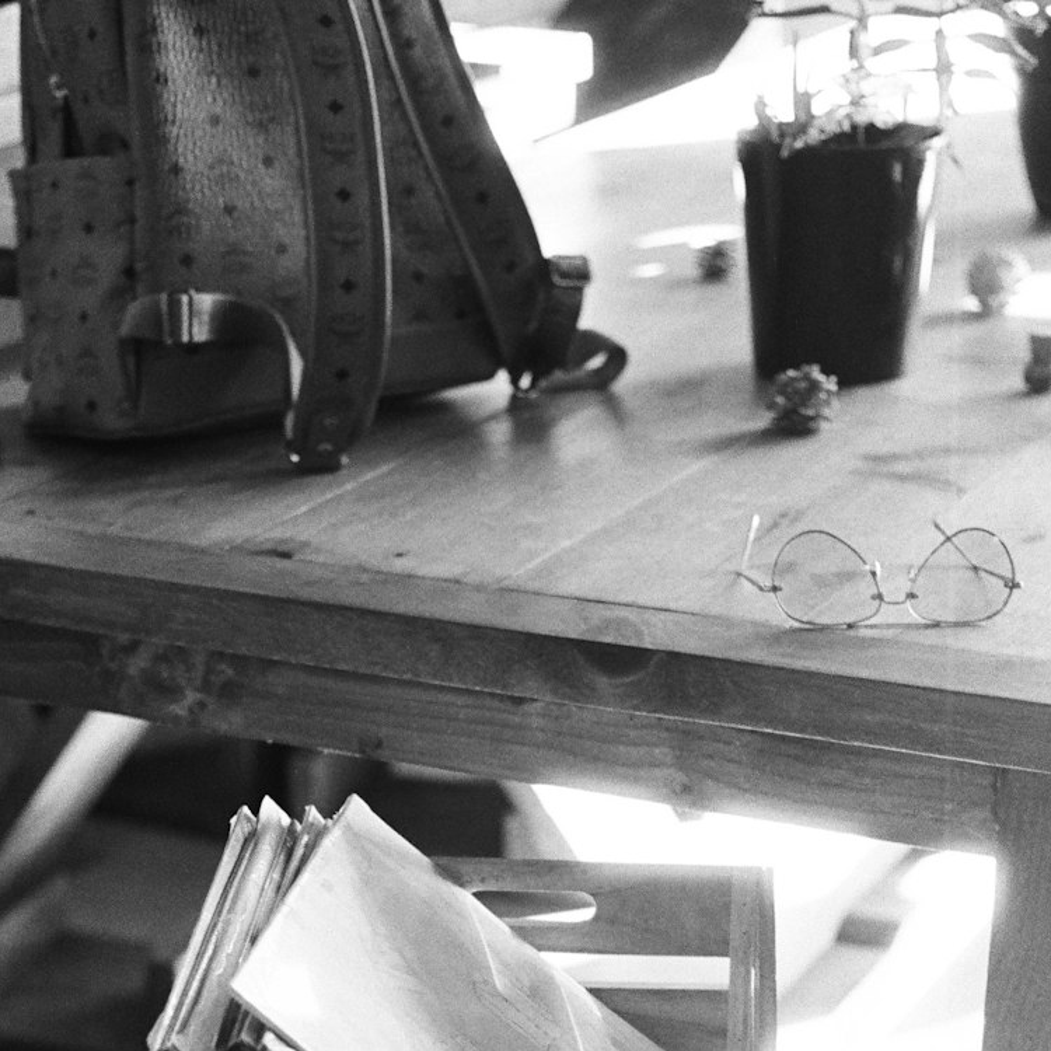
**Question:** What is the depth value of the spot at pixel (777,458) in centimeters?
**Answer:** ~234 centimeters

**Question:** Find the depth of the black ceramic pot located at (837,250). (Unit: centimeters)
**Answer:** ~246 centimeters

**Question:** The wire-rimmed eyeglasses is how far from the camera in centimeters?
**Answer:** ~208 centimeters

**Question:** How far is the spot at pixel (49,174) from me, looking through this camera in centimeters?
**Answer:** ~232 centimeters

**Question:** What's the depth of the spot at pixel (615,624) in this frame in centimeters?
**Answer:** ~204 centimeters

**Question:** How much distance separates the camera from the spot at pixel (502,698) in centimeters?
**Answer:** ~210 centimeters

